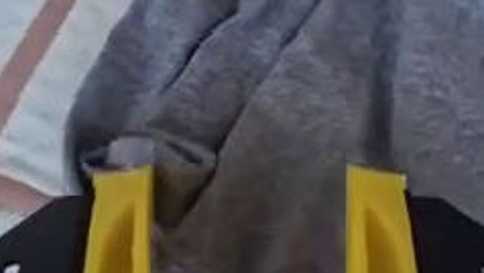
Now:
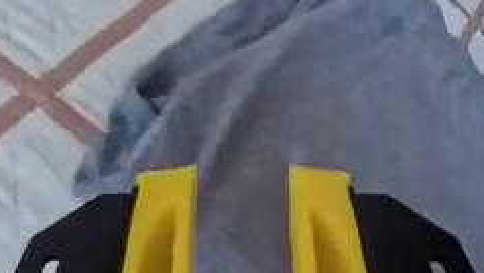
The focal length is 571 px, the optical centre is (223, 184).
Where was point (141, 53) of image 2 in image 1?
[80, 58]
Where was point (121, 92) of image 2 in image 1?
[68, 134]
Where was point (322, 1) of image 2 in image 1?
out of view
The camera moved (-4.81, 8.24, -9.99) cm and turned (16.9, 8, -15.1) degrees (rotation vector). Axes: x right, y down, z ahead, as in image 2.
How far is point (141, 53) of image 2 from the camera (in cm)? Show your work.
Same point in image 1: (80, 58)
Lens distortion: too large to triangulate
Depth: about 37.4 cm
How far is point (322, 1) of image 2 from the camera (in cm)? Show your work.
Same point in image 1: out of view, so can't triangulate
Depth: about 44.2 cm
